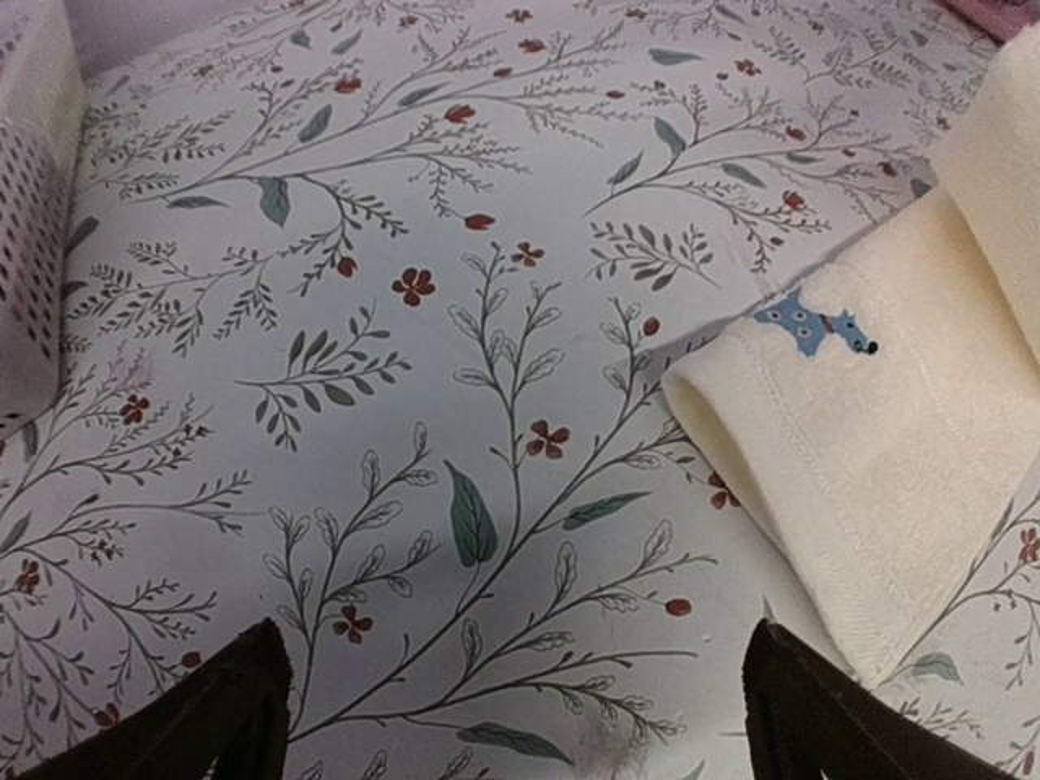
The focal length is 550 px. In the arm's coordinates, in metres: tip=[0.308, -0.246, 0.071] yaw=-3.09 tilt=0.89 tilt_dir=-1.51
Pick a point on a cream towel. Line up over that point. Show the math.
Cream towel: pixel (865, 410)
Where the gripper would land: (519, 649)
Offset right in the picture ≈ 0.123 m
Offset up in the picture ≈ 0.070 m
Picture right, in the arm's axes = (cos(yaw), sin(yaw)) = (cos(-3.09), sin(-3.09)) = (-0.999, -0.052)
Picture up, in the arm's axes = (-sin(yaw), cos(yaw)) = (0.052, -0.999)
Move = offset right * picture right + offset up * picture up = 0.123 * (-0.999, -0.052) + 0.070 * (0.052, -0.999) = (-0.119, -0.076) m
Goal = tip + move = (0.308, -0.246) + (-0.119, -0.076) = (0.189, -0.322) m
Distance to move = sqrt((-0.119)^2 + (-0.076)^2) = 0.141 m
Lined up before moving (within 0.02 m)? 0.141 >= 0.02, so no
